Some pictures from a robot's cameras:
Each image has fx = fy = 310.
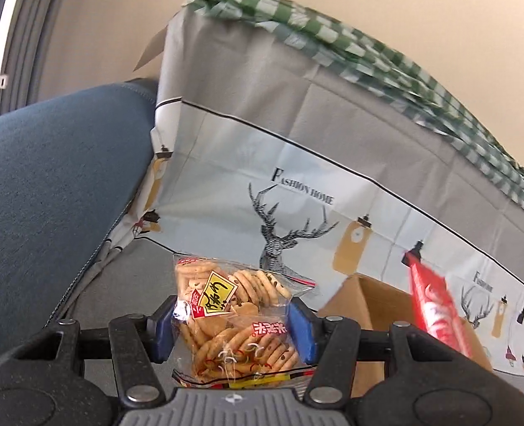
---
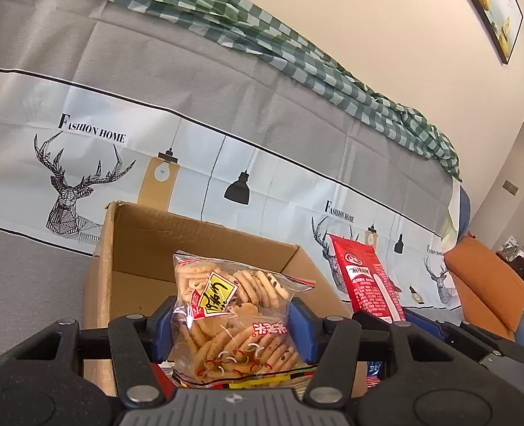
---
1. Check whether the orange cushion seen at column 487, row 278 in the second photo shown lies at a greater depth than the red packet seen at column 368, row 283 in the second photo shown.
Yes
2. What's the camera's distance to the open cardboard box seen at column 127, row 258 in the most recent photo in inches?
About 14.2 inches
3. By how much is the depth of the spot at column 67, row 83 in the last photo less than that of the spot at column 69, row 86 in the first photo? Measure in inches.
10.5 inches
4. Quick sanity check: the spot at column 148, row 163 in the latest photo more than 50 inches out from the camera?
No
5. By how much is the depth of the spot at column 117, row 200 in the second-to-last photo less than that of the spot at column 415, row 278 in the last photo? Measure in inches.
24.6 inches
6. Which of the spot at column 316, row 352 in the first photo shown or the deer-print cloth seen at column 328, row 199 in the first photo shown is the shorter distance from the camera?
The spot at column 316, row 352 in the first photo shown
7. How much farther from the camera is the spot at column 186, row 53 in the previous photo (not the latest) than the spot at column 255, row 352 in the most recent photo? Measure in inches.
13.6 inches
